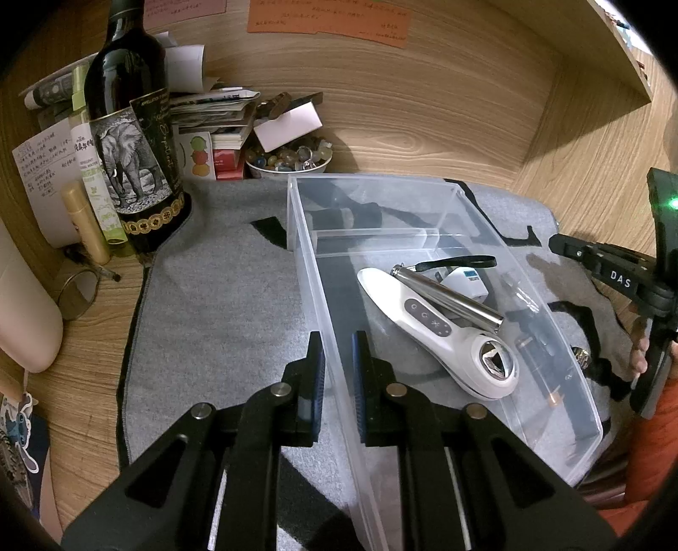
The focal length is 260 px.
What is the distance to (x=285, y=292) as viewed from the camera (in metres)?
0.206

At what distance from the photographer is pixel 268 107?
0.230 meters

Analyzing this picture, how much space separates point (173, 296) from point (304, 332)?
0.115 meters

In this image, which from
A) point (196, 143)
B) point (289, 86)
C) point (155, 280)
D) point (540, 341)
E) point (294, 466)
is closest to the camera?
point (294, 466)

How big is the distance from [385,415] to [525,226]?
43.1 cm

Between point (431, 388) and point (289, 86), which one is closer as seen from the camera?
point (431, 388)

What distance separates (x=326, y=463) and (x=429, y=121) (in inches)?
17.23

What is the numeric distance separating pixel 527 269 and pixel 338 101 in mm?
341

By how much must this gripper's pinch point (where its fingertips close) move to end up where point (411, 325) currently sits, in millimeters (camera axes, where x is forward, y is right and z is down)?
(48, 52, 2)

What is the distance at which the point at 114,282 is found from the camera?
0.192 meters

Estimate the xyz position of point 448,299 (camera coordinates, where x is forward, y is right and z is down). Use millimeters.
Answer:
(183, 83, 20)

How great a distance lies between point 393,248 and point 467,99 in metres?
0.301

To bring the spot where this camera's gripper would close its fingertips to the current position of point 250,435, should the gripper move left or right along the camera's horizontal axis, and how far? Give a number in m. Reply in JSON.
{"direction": "left", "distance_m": 0.023}

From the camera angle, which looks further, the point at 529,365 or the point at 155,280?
the point at 155,280

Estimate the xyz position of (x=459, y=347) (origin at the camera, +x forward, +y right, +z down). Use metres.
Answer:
(0.158, 0.081, 0.050)

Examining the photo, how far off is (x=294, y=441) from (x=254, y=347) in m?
0.118

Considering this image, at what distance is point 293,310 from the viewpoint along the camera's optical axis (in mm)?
196

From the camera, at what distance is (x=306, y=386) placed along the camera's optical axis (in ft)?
0.265

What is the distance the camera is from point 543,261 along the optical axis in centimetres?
29.9

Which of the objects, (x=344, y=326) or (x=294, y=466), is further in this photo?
(x=344, y=326)

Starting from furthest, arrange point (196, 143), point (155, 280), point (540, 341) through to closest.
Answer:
point (196, 143)
point (155, 280)
point (540, 341)

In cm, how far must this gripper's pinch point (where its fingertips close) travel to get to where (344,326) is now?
6.2

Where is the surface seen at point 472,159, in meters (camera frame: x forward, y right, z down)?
(0.399, 0.245, -0.210)

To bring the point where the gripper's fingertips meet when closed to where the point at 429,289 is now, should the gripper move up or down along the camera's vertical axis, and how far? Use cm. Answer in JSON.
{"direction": "up", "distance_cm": 2.2}

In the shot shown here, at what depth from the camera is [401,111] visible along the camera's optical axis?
323 mm

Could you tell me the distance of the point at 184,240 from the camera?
0.669 ft

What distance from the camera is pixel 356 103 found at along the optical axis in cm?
30.7
